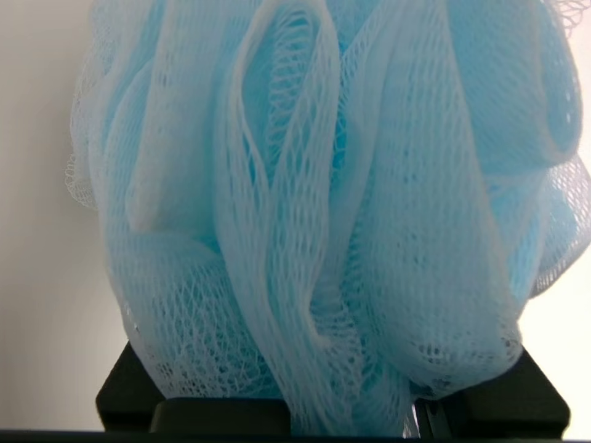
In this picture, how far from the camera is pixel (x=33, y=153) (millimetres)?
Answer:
Around 155 mm.
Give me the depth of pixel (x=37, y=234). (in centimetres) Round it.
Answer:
Around 16 cm.
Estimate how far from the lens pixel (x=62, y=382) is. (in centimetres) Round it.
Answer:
Around 18 cm.
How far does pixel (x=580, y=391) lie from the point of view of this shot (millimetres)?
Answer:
Around 214 mm.
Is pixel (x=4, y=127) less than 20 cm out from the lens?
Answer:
Yes.
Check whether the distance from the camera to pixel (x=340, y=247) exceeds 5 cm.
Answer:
Yes.
